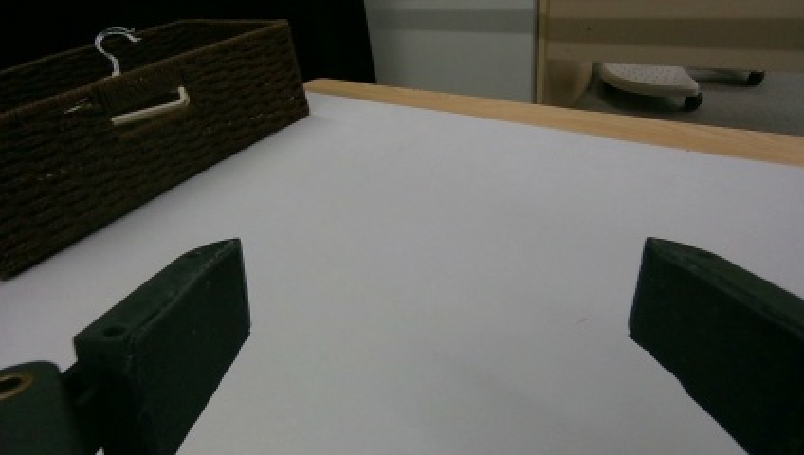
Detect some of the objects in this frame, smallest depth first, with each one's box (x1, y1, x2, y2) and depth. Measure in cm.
1. brown wicker basket: [0, 19, 309, 279], 36.9 cm
2. white hanger: [95, 27, 190, 125], 42.6 cm
3. office chair: [599, 63, 764, 112], 159.0 cm

